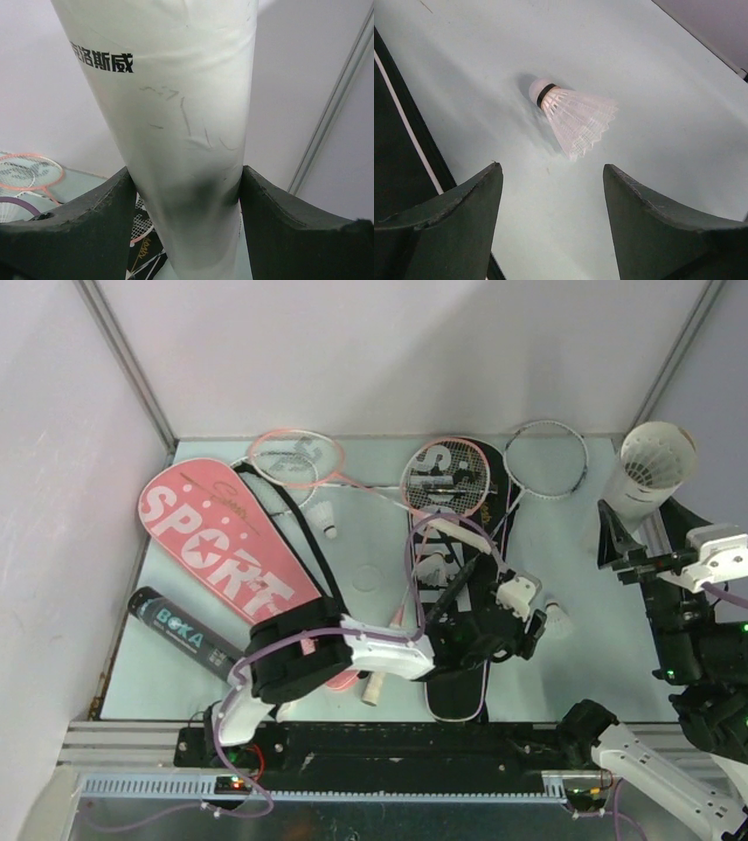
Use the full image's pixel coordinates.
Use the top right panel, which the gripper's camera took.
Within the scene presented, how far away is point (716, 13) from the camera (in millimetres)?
366

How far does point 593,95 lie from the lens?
0.267 m

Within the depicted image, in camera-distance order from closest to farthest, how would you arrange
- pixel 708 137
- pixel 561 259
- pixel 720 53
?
pixel 561 259
pixel 708 137
pixel 720 53

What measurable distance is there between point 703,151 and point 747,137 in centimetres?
7.0

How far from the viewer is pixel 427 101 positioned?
21.9 cm

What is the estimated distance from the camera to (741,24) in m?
0.354

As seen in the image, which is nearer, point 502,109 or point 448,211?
point 448,211

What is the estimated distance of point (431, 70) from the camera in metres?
0.231

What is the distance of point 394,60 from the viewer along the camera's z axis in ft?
0.736

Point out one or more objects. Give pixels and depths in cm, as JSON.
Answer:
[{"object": "white shuttlecock", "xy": [574, 113], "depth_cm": 22.5}]

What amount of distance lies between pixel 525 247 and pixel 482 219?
9.9 centimetres

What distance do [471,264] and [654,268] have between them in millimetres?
68

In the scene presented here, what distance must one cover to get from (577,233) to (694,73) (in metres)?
0.245

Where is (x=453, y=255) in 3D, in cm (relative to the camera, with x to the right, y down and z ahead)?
(-3.5, 3.8, 8.0)

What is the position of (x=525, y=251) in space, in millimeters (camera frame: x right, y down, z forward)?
(-28, 88, 195)

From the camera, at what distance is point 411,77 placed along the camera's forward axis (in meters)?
0.222

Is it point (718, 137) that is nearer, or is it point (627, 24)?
point (718, 137)

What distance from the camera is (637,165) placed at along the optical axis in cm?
24.9
